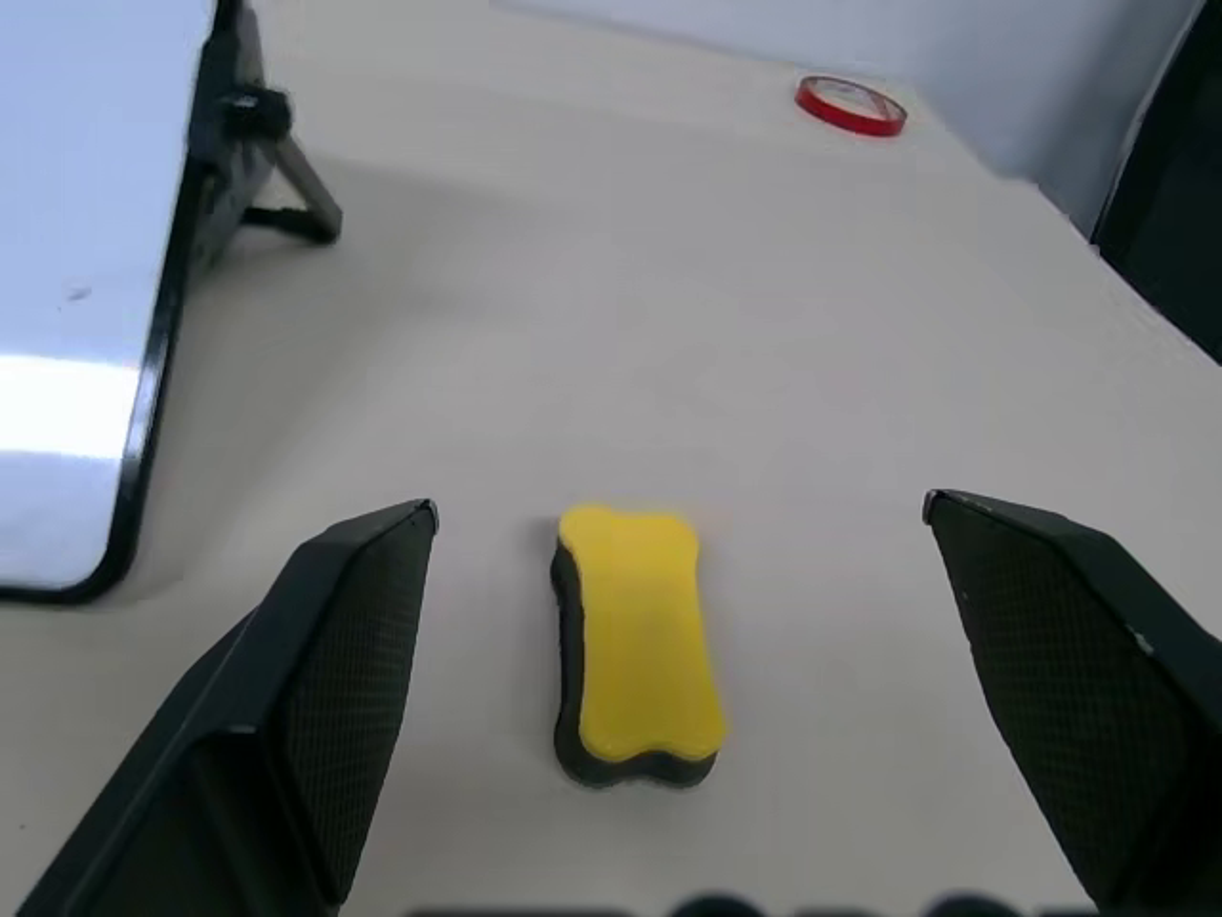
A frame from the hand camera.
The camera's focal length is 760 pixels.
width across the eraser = 4 cm.
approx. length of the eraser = 7 cm.
